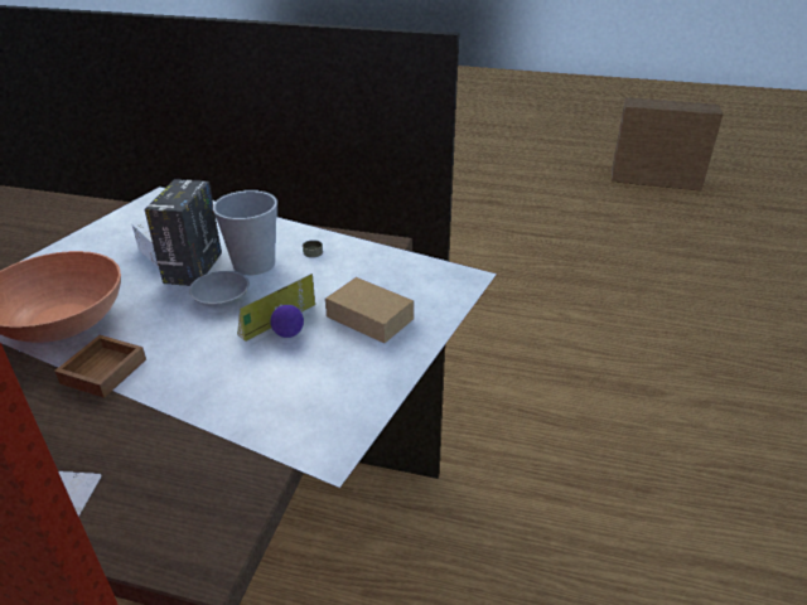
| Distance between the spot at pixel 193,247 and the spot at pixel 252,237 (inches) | 3.3in |
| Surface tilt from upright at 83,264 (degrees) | 22 degrees |
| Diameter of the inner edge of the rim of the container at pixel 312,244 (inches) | 1.2in |
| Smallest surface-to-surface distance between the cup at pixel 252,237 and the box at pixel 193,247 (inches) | 0.6in |
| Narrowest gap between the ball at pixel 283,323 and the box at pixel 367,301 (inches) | 1.5in |
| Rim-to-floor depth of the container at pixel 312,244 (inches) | 0.4in |
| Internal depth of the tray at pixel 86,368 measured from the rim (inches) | 0.6in |
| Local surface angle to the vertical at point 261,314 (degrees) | 0 degrees |
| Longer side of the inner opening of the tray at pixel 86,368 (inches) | 2.5in |
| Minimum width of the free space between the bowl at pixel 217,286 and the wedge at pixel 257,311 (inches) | 1.9in |
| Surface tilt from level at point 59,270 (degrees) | 61 degrees |
